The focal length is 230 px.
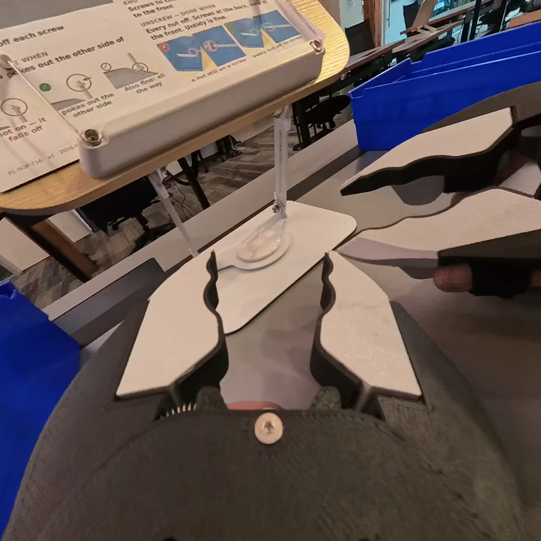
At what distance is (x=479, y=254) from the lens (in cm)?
10.2

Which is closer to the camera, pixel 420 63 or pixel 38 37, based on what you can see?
pixel 38 37

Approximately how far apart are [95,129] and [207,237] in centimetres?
26.1

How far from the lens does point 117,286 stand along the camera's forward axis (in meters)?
0.362

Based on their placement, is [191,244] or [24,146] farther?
[191,244]

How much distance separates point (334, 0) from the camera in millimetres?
4843

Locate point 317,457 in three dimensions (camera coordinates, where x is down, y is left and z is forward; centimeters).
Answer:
(3.7, -0.9, 4.5)

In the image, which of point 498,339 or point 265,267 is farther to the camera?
point 265,267

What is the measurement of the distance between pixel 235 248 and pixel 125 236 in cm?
301.4

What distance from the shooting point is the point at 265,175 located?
530 mm

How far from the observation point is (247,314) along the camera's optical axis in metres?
0.233

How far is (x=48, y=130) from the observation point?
0.147 m

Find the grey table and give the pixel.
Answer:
(439, 336)

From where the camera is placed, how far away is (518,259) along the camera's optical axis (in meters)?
0.095

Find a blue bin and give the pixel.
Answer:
[439,96]

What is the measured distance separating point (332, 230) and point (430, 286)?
0.419ft

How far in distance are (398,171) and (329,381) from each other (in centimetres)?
13.7

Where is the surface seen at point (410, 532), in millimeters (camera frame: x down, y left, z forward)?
(42, -23, 37)

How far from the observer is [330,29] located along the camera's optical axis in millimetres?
230

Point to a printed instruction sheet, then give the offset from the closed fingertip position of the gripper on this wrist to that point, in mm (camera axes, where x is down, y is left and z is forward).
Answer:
(146,73), offset (-139, 93, 28)
